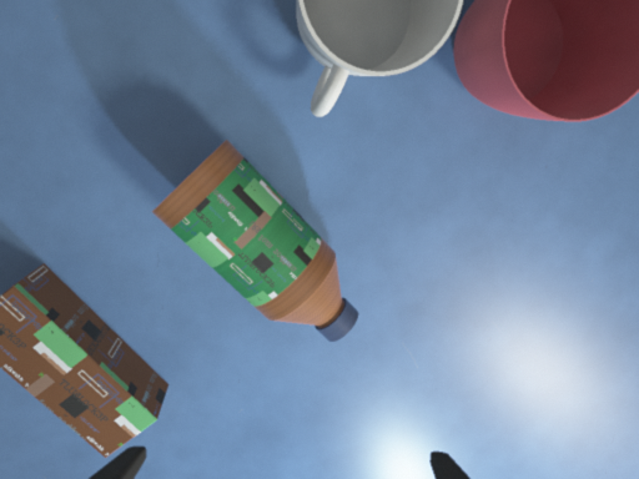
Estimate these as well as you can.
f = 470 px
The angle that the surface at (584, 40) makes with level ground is 81°.
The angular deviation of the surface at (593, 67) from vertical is 6°.
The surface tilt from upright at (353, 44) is 90°.
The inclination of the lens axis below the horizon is 73°.
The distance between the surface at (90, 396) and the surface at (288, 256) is 167 mm.
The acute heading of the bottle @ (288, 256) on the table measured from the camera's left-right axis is 48°.
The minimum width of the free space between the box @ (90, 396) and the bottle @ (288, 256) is 94 mm.
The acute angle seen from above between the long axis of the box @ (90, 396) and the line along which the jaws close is 53°.
